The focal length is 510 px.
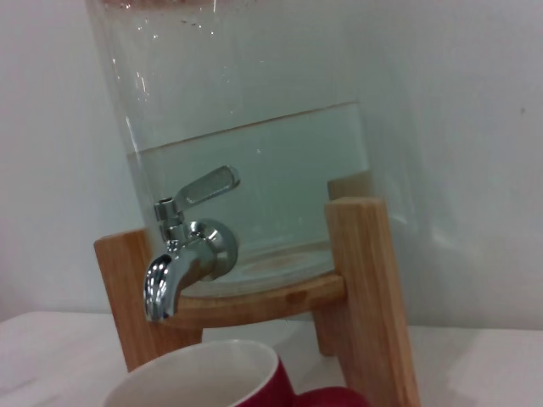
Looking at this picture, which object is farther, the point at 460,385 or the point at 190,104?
the point at 460,385

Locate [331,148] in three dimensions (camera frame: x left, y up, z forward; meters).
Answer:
(-0.031, 0.033, 0.300)

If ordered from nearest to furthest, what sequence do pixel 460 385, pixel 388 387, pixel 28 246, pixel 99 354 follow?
pixel 388 387 → pixel 460 385 → pixel 99 354 → pixel 28 246

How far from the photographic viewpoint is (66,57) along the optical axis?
59.4 cm

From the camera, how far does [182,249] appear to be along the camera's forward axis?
0.255 meters

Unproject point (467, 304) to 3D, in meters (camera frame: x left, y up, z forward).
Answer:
(-0.152, -0.080, 0.416)

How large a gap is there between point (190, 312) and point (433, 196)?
0.728 ft

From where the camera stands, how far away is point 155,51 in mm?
282

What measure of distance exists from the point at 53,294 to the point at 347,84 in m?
0.559

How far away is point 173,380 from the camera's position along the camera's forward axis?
10.01 inches

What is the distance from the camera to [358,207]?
0.254 m

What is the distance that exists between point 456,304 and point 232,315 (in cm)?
22.9

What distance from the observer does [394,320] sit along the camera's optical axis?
0.259m

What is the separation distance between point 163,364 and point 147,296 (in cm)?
3.9

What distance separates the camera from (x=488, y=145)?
1.227 ft

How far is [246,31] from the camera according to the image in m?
0.283

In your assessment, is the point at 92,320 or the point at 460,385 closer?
the point at 460,385
